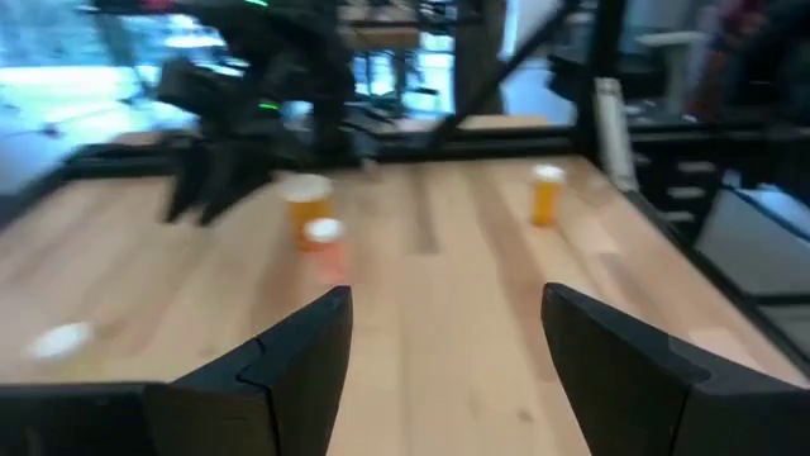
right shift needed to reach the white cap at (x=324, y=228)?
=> no
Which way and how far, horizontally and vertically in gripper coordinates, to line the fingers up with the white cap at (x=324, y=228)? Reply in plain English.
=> The sideways and vertical offset from the gripper's axis to the white cap at (x=324, y=228) is 8.0 cm left and 5.7 cm down.
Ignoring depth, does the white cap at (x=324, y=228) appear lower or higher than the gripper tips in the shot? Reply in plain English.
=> The white cap at (x=324, y=228) is higher in the shot.
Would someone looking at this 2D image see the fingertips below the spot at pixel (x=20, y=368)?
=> No.
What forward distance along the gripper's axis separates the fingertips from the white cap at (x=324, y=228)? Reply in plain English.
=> To be level with the white cap at (x=324, y=228), the gripper must still advance 22.0 cm.
